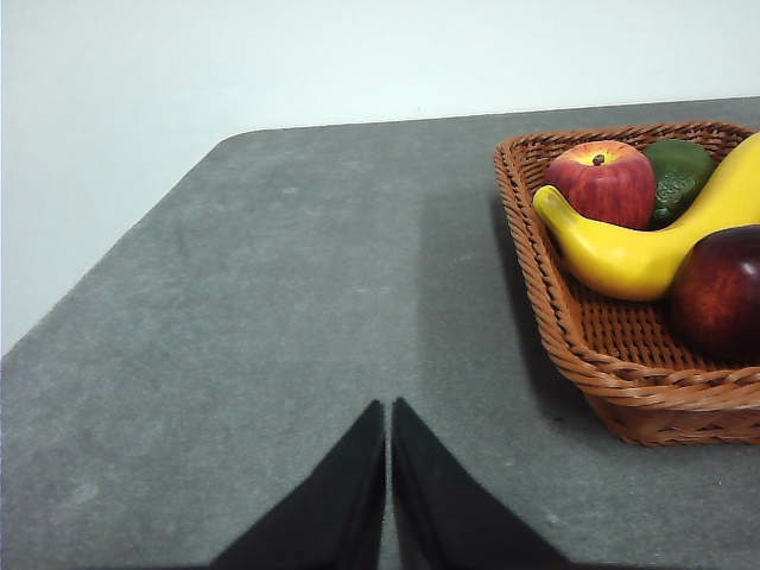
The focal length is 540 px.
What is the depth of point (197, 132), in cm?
72.7
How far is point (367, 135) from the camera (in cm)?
67.6
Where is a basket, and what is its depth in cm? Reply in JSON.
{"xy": [658, 392], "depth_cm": 19.6}
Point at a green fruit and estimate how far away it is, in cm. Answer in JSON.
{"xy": [682, 165], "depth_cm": 36.4}
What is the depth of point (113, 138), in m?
0.74
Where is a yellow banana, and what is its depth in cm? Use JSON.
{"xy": [621, 261], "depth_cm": 29.2}
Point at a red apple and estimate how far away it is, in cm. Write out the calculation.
Location: (606, 178)
Endpoints: (549, 166), (655, 192)
Span in the image = √((655 − 549)² + (192 − 166)²) = 109 px
Actual span ≈ 6.5 cm
Distance from the camera = focal length × actual span / span in the image = 540 × 6.5 / 109 = 32.2 cm
